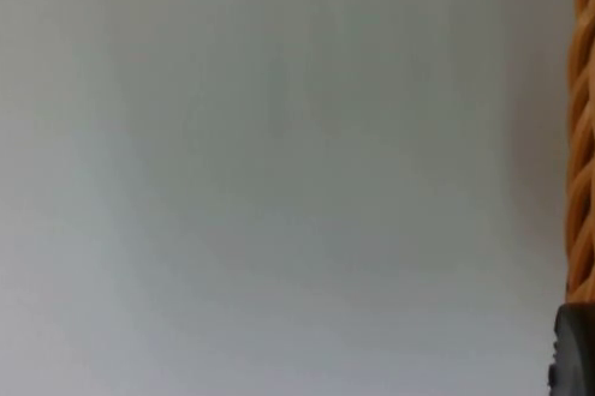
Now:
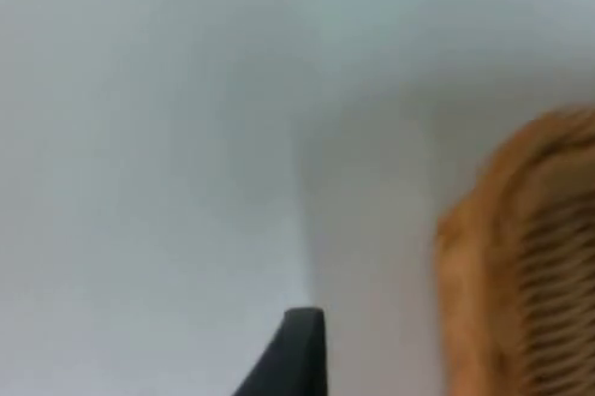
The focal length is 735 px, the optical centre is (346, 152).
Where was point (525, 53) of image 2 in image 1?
out of view
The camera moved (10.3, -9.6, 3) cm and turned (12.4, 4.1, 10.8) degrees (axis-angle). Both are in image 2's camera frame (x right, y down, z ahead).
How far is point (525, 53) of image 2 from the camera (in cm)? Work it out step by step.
Match in image 1: out of view, so can't triangulate
Estimated depth ≈ 28.3 cm
